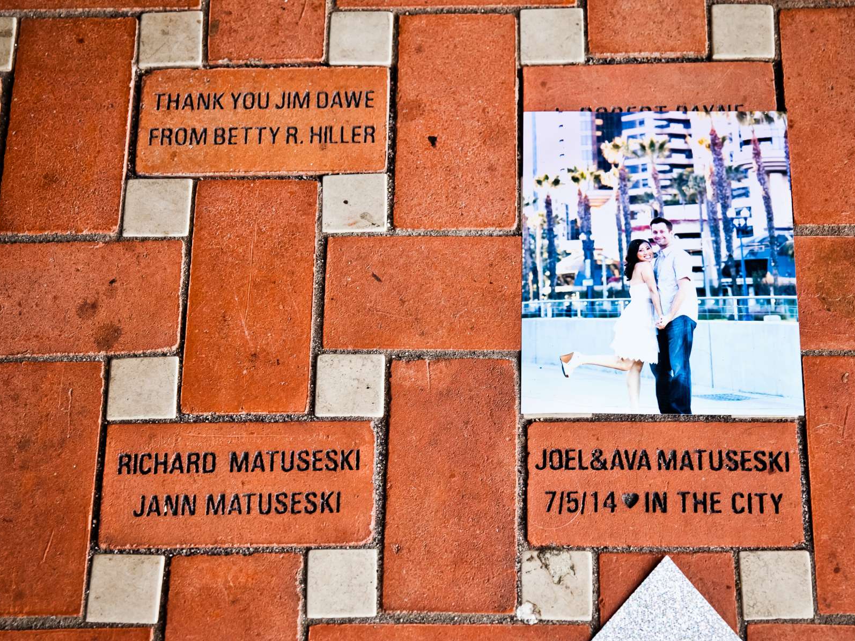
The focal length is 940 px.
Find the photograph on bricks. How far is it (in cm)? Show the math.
Pixel: (657, 265)
Opposite edges: (634, 113), (683, 412)
Apparent span = √((683 - 634)² + (412 - 113)²) = 303 px
Real span ≈ 22.1 cm
Depth = focal length · real span / apparent span = 940 · 22.1 / 303 = 68.6 cm
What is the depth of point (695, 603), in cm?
64.3
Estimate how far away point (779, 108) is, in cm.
70.3
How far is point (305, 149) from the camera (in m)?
0.702
